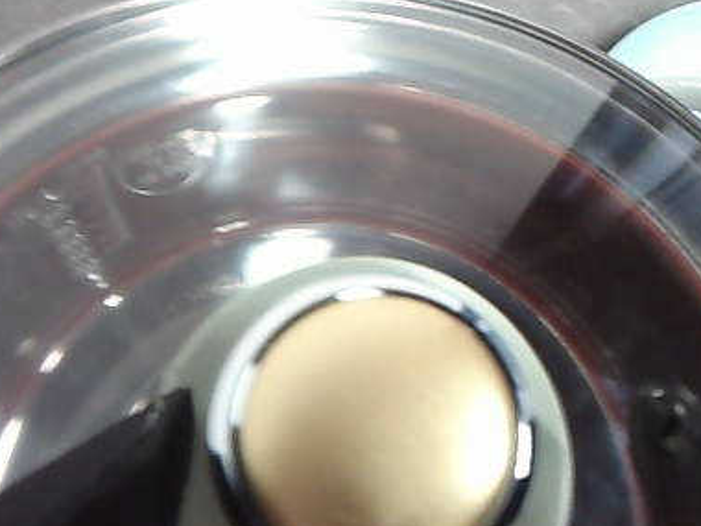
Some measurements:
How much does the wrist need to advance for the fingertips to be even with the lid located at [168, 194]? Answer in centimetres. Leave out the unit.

8.7

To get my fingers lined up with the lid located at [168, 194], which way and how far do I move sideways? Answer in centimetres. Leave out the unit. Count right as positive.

-6.2

